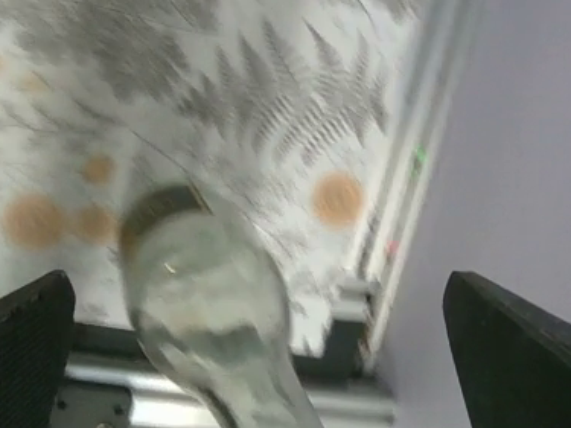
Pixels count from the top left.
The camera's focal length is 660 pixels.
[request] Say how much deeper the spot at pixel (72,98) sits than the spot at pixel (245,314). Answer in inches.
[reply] 5.9 in
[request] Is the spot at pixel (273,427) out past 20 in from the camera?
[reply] no
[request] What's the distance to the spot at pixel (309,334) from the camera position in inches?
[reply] 20.3 in
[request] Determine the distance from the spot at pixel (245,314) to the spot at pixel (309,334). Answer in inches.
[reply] 9.8 in
